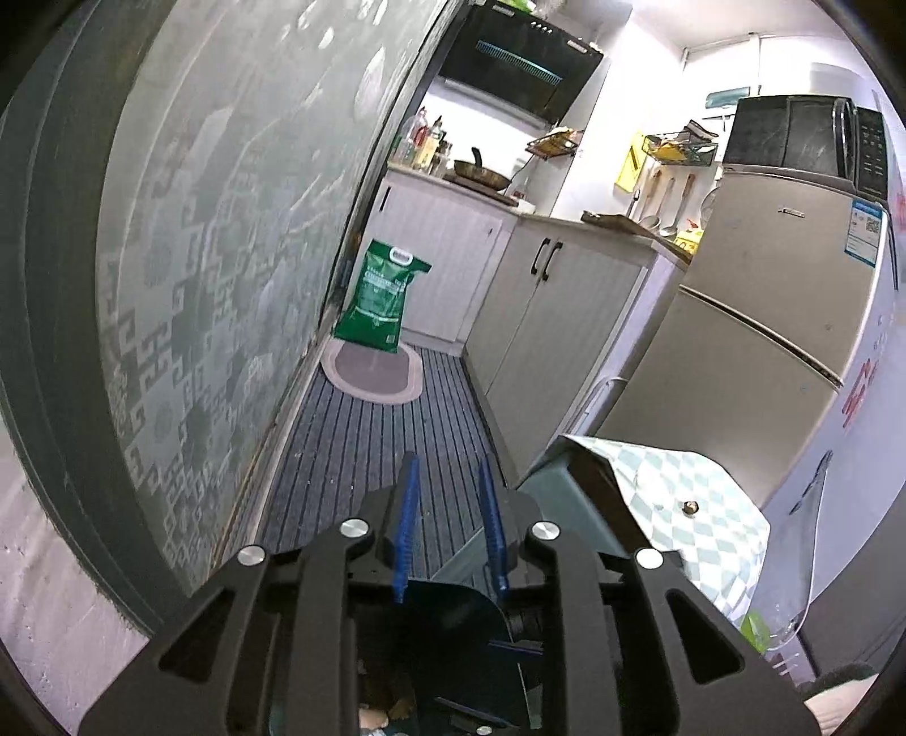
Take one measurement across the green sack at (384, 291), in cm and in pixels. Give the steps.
True size ≈ 41.5 cm
Endpoints: (363, 344), (402, 250)
Apparent size = sqrt((402 - 363)^2 + (344 - 250)^2) = 102 px
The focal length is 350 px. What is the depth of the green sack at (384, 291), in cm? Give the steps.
Distance from the camera = focal length * true size / apparent size = 350 * 41.5 / 102 = 142.4 cm
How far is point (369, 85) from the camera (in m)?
0.420
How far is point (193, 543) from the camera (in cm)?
26.0
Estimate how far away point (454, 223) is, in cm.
133.3
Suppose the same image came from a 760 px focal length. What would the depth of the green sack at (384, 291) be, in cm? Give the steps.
Distance from the camera = focal length * true size / apparent size = 760 * 41.5 / 102 = 309.2 cm
